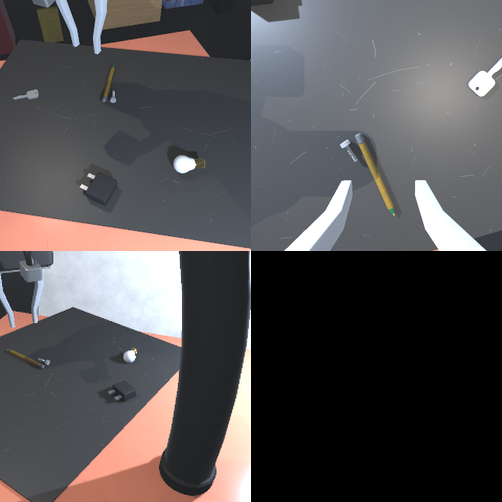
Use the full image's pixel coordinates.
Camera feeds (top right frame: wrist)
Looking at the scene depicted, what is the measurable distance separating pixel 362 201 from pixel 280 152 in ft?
0.406

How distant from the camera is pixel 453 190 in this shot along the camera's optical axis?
0.240 m

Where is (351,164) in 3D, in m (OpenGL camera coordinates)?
(-0.031, -0.050, -0.242)

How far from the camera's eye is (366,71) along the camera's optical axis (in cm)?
21.9

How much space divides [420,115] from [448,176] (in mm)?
84

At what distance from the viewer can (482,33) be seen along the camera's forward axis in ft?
0.666

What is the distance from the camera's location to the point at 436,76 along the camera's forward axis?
215mm

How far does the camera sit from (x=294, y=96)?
0.230 m

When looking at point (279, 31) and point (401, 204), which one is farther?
point (401, 204)

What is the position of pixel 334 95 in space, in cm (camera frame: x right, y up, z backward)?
(-5.0, 3.6, -22.6)

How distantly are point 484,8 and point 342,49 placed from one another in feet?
0.510

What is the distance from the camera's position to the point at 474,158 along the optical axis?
230 millimetres

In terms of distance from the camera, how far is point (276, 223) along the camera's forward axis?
0.267 metres

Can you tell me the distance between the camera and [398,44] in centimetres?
21.1

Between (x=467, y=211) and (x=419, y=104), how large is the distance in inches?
5.91
